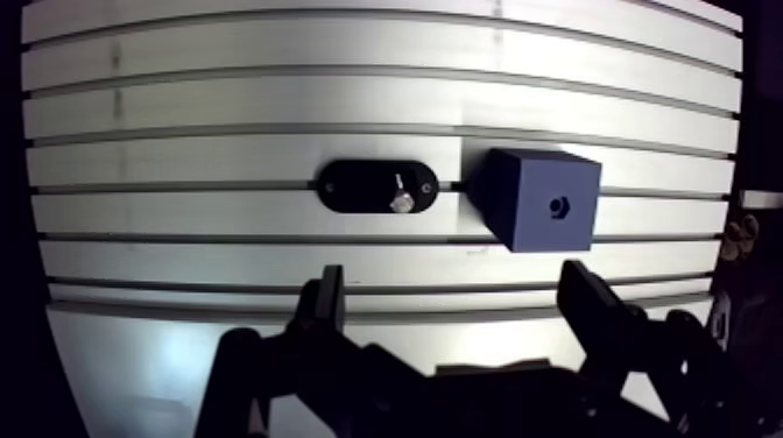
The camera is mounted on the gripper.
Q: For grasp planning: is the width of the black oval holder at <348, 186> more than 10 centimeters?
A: no
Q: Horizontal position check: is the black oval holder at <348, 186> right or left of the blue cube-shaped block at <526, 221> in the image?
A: left
